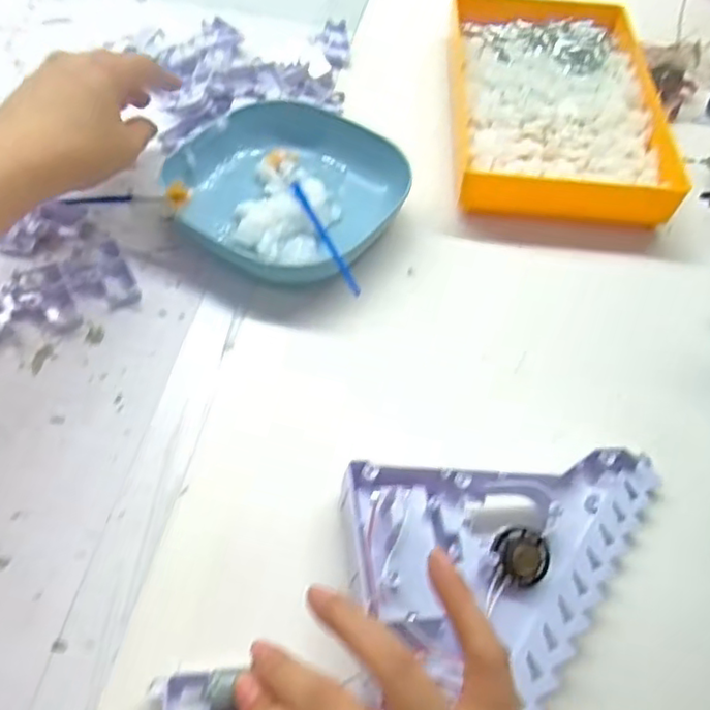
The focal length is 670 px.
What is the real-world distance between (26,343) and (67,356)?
24 mm

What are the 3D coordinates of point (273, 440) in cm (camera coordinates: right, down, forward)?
(-4.2, 4.4, 34.2)

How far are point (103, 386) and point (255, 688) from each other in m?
0.180

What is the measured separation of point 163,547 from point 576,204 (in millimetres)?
329

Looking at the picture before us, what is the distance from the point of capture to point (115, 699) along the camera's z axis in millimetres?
269

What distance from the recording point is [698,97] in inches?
21.61

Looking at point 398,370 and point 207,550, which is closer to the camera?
point 207,550

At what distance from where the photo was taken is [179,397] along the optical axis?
35.4cm

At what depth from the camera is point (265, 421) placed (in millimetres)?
348

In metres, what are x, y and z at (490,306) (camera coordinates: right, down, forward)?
(0.083, -0.030, 0.410)

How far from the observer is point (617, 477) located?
33.5cm

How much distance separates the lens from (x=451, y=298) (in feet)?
1.350

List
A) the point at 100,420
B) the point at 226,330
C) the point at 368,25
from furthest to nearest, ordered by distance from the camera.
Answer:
1. the point at 368,25
2. the point at 226,330
3. the point at 100,420

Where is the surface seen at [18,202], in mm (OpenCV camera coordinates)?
(-158, -72, 309)

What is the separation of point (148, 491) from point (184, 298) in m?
0.122

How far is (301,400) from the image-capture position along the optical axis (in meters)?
0.358

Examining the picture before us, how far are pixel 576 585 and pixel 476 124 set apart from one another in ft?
1.061

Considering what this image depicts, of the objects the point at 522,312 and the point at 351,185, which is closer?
the point at 522,312

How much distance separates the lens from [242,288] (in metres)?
0.402

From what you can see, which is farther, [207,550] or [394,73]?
[394,73]

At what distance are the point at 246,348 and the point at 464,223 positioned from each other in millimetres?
176

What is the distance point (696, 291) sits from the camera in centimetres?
42.0

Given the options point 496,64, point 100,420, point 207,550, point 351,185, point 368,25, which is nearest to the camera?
point 207,550
